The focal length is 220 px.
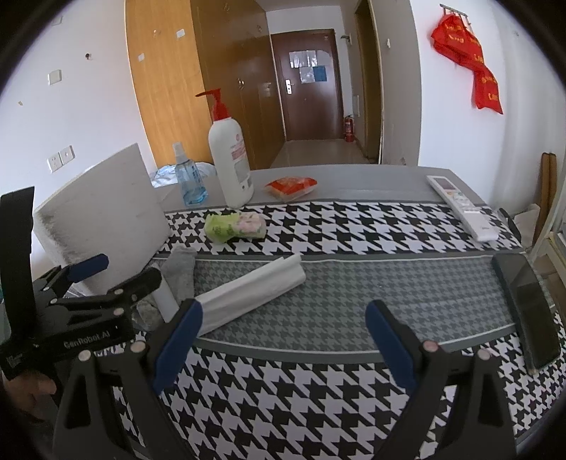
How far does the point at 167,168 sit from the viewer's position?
4.544 ft

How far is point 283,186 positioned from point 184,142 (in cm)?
132.7

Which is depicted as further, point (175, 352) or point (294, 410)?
point (294, 410)

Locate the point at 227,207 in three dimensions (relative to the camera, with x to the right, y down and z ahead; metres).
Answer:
(-0.097, -0.057, 0.363)

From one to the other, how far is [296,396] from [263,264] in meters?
0.148

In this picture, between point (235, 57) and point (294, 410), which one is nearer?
point (294, 410)

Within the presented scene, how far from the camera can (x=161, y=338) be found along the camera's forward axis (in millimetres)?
71

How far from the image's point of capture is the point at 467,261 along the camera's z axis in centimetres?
19.0

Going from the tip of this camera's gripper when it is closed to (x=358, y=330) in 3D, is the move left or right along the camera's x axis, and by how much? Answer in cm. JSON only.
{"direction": "right", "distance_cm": 6.2}

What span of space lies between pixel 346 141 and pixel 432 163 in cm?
248.3

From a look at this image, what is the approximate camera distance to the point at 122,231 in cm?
21.9

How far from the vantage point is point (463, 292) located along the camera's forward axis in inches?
6.42

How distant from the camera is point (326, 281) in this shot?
211 millimetres

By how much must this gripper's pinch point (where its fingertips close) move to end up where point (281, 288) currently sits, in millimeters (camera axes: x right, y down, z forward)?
(-3, 7, 67)

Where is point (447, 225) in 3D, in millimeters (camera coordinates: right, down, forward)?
(235, -21, 245)

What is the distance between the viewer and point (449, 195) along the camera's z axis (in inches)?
10.71

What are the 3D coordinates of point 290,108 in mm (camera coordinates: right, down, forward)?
(128, -2217, 3153)

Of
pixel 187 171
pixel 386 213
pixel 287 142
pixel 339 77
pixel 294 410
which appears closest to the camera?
pixel 294 410

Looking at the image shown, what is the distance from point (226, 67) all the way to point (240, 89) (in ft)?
1.035

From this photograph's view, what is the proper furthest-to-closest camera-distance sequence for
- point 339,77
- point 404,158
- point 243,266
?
point 339,77, point 404,158, point 243,266

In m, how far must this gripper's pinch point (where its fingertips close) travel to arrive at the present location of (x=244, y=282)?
0.064

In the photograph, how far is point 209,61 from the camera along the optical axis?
102.4 centimetres

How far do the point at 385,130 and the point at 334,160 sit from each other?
39.26 inches

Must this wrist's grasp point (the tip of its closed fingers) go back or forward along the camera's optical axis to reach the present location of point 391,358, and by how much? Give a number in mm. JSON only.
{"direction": "back", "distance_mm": 58}

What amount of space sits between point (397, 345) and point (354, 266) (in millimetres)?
154

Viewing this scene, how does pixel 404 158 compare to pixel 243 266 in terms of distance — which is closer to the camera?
pixel 243 266

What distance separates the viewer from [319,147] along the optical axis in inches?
120.02
